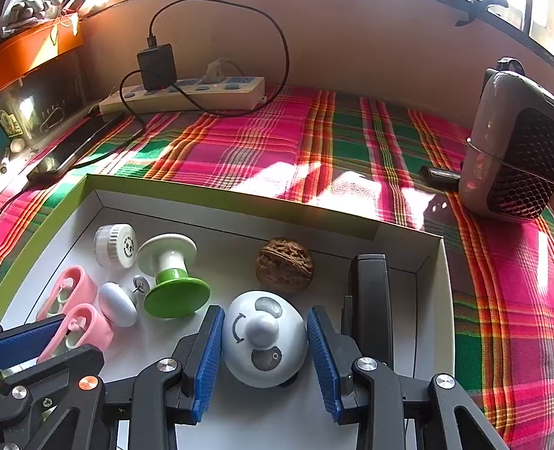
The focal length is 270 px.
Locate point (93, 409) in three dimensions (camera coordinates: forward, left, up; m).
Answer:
(0.047, 0.050, -0.049)

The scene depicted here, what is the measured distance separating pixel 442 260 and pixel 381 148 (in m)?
0.175

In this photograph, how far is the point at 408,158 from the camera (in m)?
0.251

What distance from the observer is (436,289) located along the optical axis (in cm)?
11.6

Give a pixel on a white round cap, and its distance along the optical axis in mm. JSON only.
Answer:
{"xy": [114, 246], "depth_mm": 130}

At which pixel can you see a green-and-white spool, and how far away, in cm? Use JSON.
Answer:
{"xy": [173, 275], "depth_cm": 11.7}

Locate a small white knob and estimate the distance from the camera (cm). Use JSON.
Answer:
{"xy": [117, 303], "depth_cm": 11.0}

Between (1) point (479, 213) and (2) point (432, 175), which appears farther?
(2) point (432, 175)

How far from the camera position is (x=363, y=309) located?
0.108m

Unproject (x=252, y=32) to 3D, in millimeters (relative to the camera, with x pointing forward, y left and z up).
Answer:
(338, 33, 300)

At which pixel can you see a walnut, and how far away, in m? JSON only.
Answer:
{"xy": [285, 264], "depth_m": 0.128}

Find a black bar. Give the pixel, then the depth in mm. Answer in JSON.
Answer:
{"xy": [369, 303], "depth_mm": 109}

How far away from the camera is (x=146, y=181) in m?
0.154

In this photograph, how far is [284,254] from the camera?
0.422 feet

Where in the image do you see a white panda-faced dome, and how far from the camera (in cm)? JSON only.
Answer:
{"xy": [263, 339], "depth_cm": 9.8}

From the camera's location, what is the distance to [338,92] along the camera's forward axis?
37.7 centimetres

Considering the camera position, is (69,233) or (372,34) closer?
(69,233)

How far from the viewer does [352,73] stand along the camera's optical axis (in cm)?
35.7

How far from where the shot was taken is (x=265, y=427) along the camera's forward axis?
0.093 metres

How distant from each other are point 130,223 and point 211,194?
75 mm

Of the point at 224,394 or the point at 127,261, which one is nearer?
the point at 224,394

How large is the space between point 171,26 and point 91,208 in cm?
36.6

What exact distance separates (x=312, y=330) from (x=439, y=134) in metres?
0.338
